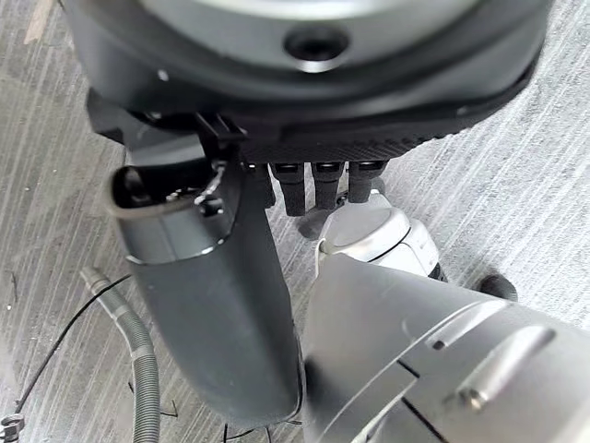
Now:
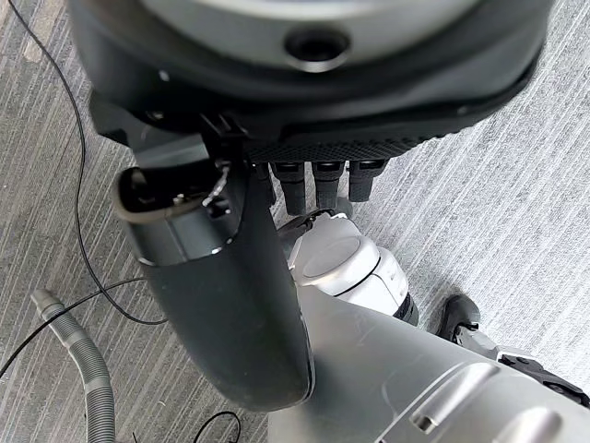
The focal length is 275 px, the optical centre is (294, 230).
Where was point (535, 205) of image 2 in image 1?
[581, 181]
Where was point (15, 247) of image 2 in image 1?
[65, 228]
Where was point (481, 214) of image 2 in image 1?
[522, 192]
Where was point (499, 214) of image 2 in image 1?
[541, 191]
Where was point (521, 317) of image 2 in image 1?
[561, 299]
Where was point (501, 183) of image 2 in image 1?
[545, 158]
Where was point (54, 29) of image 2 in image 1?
hidden
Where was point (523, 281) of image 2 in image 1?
[565, 261]
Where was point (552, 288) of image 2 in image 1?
out of view
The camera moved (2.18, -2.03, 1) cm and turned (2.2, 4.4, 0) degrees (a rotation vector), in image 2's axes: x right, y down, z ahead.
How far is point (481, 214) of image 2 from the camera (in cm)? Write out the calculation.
In image 1: (522, 192)
Lens distortion: small
Without the rotation = (522, 192) rotated by (-2.2, -4.4, 0) degrees = (488, 205)
Shift in y = 205 − 214 = -9 px, too small to triangulate
Estimated depth ≈ 54.9 cm
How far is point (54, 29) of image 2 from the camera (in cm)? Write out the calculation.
In image 1: hidden, so can't triangulate
Estimated depth ≈ 53.2 cm
